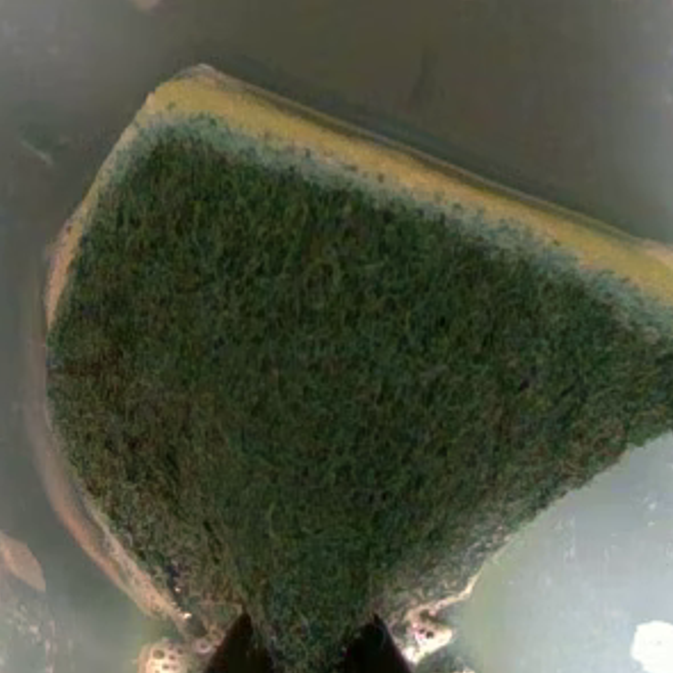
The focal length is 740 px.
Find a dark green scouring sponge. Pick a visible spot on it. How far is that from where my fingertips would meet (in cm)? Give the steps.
Where the fingertips would meet: pixel (300, 656), depth ≈ 9.5 cm
Dark green scouring sponge: pixel (370, 347), depth ≈ 8.3 cm
Forward = object depth - fingertip depth = 8.3 - 9.5 = -1.2 cm
Right of the fingertips ≈ 0.8 cm
Down from the fingertips ≈ -3.9 cm
Straight-line distance = √(forward² + right² + down²) = √((-1.2)² + 0.8² + (-3.9)²) = 4.2 cm
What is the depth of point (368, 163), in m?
0.083
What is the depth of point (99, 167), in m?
0.085
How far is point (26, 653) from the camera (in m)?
0.101
